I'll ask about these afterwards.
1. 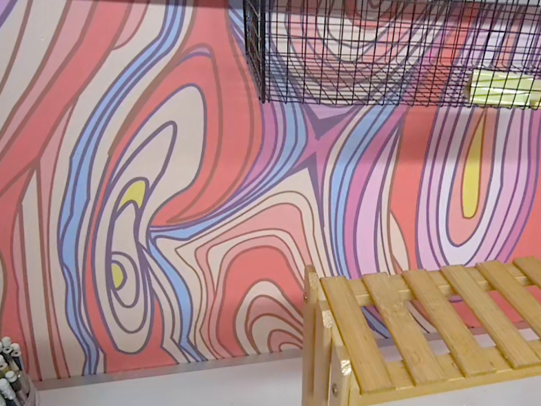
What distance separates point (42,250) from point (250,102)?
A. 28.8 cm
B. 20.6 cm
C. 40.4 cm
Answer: A. 28.8 cm
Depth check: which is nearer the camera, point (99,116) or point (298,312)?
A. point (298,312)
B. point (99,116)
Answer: B. point (99,116)
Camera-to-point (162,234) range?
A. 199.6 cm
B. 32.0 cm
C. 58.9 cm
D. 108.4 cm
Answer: C. 58.9 cm
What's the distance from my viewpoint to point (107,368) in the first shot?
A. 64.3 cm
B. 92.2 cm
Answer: A. 64.3 cm
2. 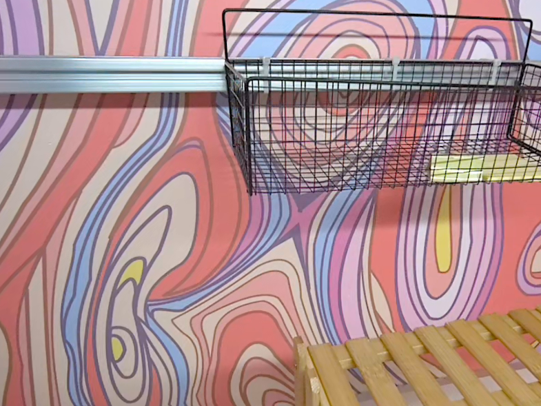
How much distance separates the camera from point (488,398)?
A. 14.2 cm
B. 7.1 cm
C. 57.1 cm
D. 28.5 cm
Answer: D. 28.5 cm
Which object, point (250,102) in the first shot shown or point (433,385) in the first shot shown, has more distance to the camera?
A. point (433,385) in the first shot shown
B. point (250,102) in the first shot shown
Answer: B. point (250,102) in the first shot shown
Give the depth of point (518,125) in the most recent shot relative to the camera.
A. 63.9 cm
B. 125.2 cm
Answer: A. 63.9 cm
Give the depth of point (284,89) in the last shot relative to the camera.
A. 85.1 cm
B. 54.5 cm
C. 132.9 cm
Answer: B. 54.5 cm
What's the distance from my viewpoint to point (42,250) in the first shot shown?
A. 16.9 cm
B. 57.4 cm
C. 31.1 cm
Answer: B. 57.4 cm
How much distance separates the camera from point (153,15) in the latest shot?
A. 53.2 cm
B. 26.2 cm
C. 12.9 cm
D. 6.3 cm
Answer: A. 53.2 cm
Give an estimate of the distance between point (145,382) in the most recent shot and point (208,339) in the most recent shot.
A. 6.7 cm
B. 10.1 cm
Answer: B. 10.1 cm
